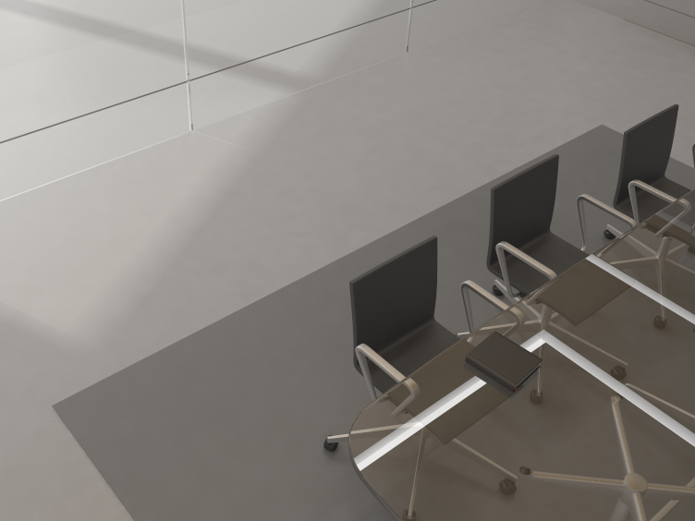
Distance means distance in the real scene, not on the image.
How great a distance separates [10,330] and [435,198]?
7.69 ft

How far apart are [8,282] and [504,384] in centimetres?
252

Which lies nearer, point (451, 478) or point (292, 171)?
point (451, 478)

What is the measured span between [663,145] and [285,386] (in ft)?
6.95

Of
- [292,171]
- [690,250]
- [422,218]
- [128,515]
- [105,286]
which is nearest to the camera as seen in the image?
[128,515]

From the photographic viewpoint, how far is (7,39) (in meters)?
3.95

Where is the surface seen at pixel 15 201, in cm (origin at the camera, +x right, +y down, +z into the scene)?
(-182, -32, 439)

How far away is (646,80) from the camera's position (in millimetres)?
5879

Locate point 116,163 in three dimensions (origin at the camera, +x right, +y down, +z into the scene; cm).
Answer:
(-136, -57, 474)

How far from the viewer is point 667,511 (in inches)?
89.6

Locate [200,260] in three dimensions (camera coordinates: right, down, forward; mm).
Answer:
(-743, 2, 4093)

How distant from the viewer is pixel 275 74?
17.3ft

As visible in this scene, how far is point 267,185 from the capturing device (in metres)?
4.64

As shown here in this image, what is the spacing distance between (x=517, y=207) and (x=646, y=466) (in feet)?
4.39

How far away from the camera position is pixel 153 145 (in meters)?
4.91

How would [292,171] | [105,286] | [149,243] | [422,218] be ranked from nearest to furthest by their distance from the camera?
[105,286]
[149,243]
[422,218]
[292,171]

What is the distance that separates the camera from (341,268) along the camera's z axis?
4.10 metres

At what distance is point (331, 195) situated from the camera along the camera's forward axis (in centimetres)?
460

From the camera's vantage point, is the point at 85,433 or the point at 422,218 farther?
the point at 422,218

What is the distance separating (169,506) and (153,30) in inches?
106

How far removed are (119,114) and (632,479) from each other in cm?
342

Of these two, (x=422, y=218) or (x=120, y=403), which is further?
(x=422, y=218)

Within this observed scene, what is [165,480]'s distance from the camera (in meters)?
3.08
